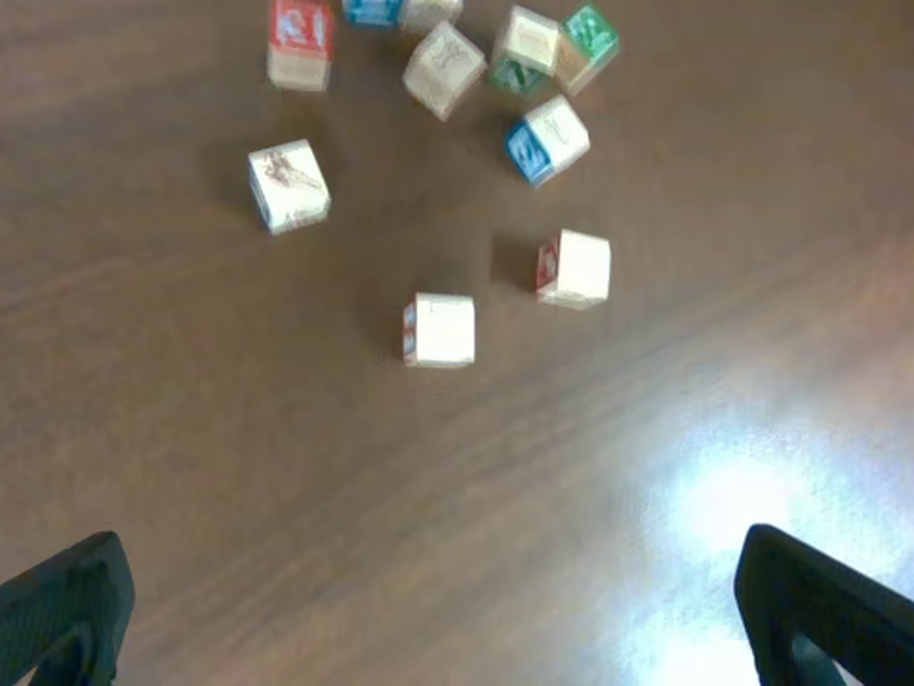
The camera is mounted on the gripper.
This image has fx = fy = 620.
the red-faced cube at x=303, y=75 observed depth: 13.1 inches
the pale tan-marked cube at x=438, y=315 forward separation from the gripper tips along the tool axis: 8.5 inches
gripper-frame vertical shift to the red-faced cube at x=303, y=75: 2.2 inches up
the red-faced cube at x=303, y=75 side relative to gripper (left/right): left
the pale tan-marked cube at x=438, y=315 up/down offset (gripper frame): 2.0 inches down
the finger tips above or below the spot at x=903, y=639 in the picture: above
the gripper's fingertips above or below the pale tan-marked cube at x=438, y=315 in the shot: below
